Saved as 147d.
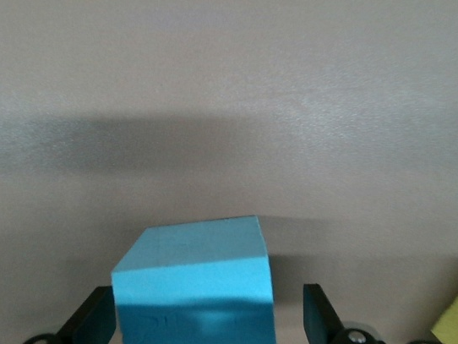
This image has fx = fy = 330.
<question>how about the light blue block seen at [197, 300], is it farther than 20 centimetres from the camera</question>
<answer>No.</answer>
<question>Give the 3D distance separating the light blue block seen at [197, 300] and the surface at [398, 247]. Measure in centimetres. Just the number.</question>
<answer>12.3</answer>
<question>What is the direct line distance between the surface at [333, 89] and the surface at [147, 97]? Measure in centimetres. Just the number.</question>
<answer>9.9</answer>
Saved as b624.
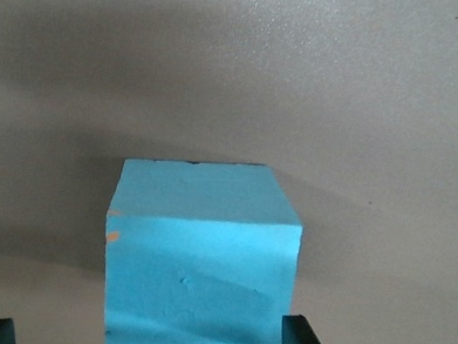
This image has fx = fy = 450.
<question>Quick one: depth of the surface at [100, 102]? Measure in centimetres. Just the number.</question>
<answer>18.1</answer>
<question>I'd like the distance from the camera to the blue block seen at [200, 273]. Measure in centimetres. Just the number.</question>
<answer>14.8</answer>
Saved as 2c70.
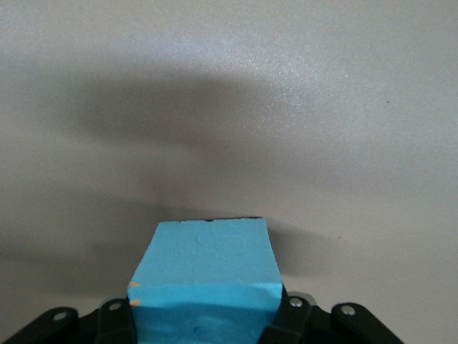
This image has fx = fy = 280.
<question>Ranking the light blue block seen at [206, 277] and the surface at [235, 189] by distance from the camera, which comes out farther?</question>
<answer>surface at [235, 189]</answer>
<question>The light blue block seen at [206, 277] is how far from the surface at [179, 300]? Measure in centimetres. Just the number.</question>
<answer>1.4</answer>
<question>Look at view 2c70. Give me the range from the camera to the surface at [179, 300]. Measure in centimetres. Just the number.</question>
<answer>10.9</answer>
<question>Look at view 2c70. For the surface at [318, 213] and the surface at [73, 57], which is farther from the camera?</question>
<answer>surface at [318, 213]</answer>
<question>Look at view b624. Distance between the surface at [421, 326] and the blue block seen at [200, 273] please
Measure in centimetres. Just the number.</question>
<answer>13.7</answer>
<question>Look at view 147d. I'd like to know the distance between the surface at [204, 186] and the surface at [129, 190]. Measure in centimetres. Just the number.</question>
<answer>4.1</answer>
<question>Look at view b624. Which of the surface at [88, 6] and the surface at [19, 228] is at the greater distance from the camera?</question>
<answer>surface at [19, 228]</answer>
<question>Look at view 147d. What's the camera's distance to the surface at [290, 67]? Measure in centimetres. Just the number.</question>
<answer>17.1</answer>
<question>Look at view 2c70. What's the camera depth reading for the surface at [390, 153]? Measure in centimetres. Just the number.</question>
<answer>15.3</answer>
